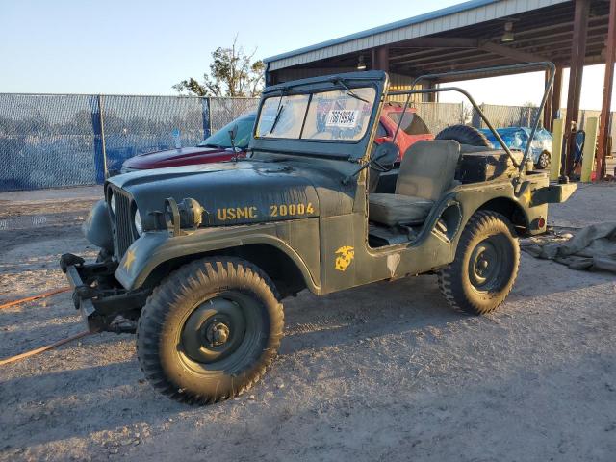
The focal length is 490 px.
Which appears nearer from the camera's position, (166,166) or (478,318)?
(478,318)

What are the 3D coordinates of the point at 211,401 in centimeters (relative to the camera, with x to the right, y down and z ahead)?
(-57, 101, 287)

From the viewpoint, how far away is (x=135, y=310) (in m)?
3.11

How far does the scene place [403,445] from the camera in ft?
8.22

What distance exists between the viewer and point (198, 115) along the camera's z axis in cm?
1376

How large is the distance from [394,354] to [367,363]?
244mm

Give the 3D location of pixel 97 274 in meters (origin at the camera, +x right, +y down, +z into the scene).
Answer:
(-1.50, 0.31, 3.48)

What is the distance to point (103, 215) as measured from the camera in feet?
12.5

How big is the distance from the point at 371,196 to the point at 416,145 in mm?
707

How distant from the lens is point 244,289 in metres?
2.85

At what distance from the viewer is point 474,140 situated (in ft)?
16.0

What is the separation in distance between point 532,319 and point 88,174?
11.7 metres

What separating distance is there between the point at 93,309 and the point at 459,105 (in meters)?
17.3

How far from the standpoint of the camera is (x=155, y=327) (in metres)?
2.64

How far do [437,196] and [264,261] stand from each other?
5.52 feet

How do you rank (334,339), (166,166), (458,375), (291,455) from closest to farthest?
(291,455), (458,375), (334,339), (166,166)

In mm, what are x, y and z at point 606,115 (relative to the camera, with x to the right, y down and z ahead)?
(7101, -2756, 11594)

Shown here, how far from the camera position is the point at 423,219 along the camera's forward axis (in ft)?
12.9

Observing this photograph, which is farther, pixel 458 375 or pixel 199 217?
pixel 458 375

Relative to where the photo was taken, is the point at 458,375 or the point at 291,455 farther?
the point at 458,375

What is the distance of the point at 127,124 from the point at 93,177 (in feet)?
5.45

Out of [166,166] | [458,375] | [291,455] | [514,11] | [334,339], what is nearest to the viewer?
[291,455]

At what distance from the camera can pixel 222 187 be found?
288 centimetres
